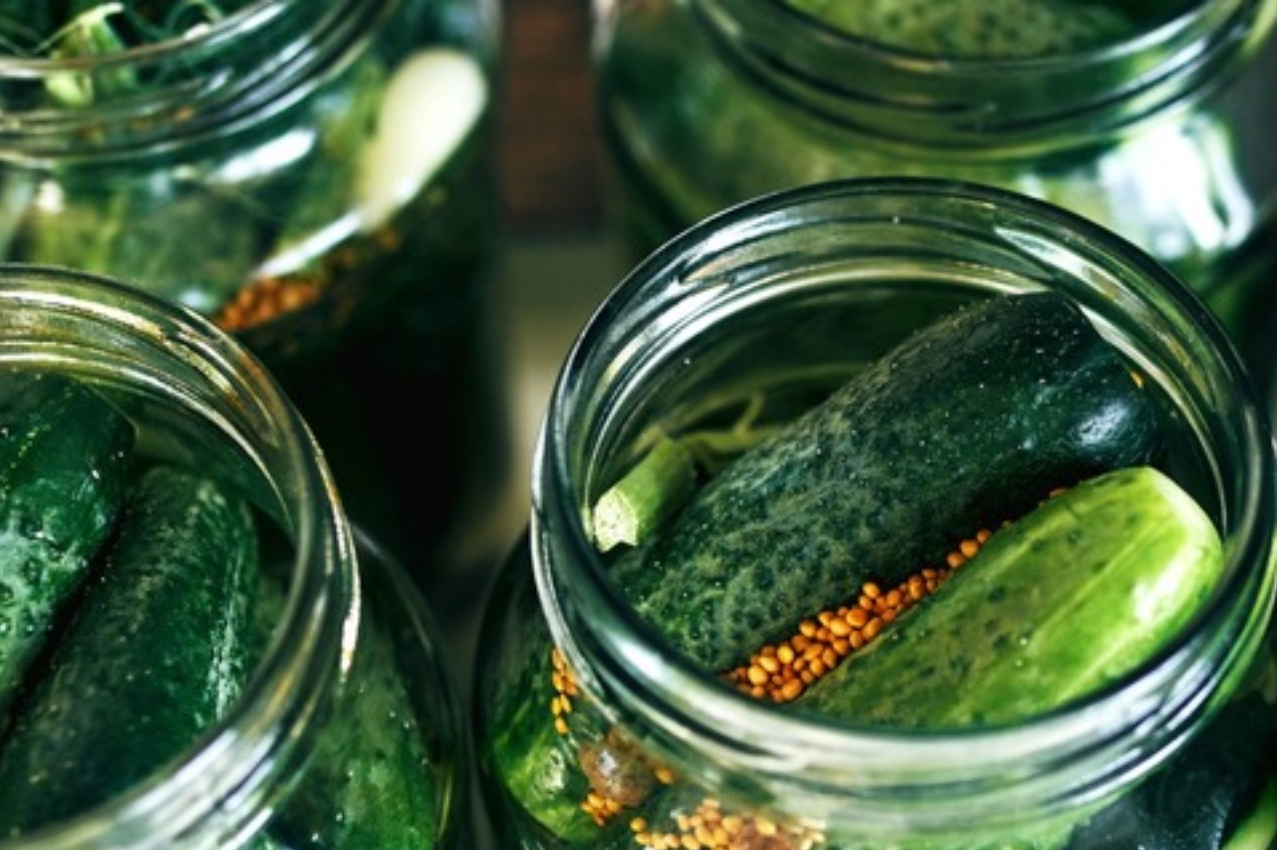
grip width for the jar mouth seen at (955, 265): 3 inches
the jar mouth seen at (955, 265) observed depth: 18 inches
